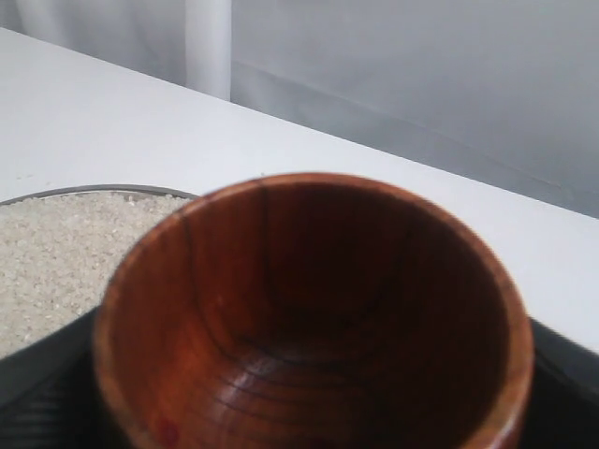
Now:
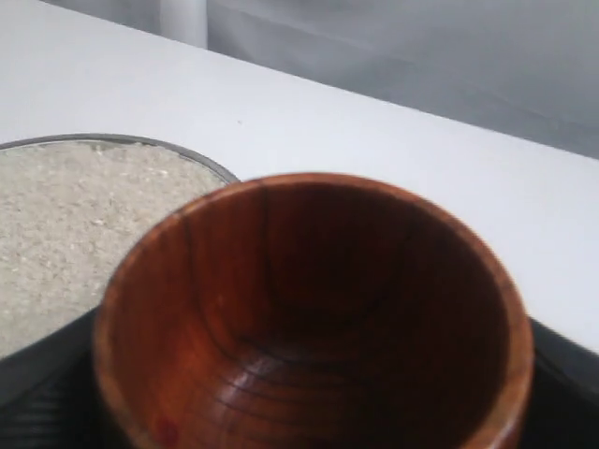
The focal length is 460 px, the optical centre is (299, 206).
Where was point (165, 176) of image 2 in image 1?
hidden
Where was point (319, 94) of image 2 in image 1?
[333, 151]
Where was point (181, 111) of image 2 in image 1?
[203, 163]
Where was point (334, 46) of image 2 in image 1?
[346, 105]
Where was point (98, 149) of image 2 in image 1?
[130, 200]
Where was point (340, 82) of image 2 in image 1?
[350, 138]
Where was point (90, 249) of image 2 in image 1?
hidden
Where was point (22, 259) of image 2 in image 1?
[61, 304]
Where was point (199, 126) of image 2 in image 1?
[220, 178]
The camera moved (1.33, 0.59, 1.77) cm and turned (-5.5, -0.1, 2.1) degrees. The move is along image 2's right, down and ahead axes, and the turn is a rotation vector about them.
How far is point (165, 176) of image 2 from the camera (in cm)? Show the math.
In image 1: hidden, so can't triangulate
Depth by eye ≈ 28.7 cm
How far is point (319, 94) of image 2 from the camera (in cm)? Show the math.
In image 1: (333, 151)
Lens distortion: small
Corrected for the turn = (333, 151) rotated by (5.5, 0.1, -2.1) degrees = (331, 104)
Shift in x = 331 - 319 = 12 px
Pixels from centre = 331 - 299 = 32 px
Depth = (focal length × move right - pixels from centre × move ahead) / shift = (460 × 1.33 - 32 × 1.77) / 12 = (611.8 - 56.64) / 12 = 555.16 / 12 = 46.3 cm
